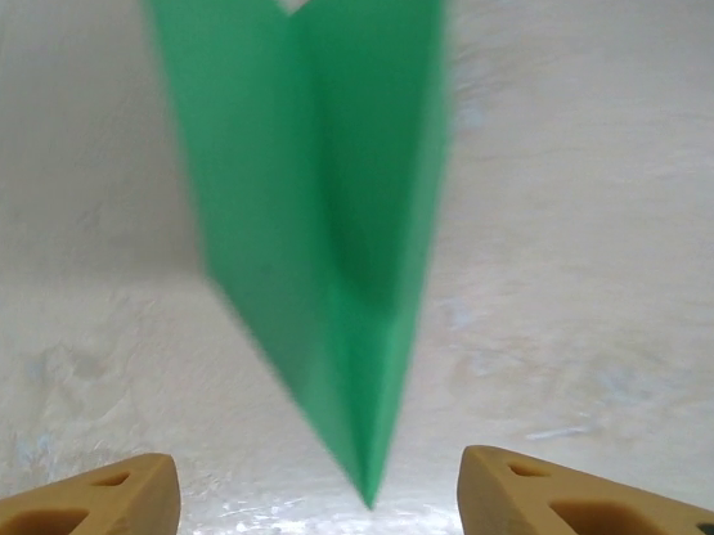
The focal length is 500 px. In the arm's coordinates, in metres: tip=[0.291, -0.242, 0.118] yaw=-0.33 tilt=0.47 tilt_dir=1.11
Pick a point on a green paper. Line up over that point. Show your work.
Green paper: at (310, 111)
Where the gripper would land: (295, 379)
Offset right in the image ≈ 0.004 m
Offset up in the image ≈ 0.105 m
Image right, in the arm's axes = (cos(yaw), sin(yaw)) = (cos(-0.33), sin(-0.33)) = (0.946, -0.324)
Image up, in the arm's axes = (-sin(yaw), cos(yaw)) = (0.324, 0.946)
Move = offset right × image right + offset up × image up = 0.004 × (0.946, -0.324) + 0.105 × (0.324, 0.946) = (0.038, 0.098) m
Goal = tip + move = (0.291, -0.242) + (0.038, 0.098) = (0.329, -0.144) m
Length of the move = √(0.038² + 0.098²) = 0.105 m
Lined up already (within 0.02 m)? 0.105 ≥ 0.02, so no
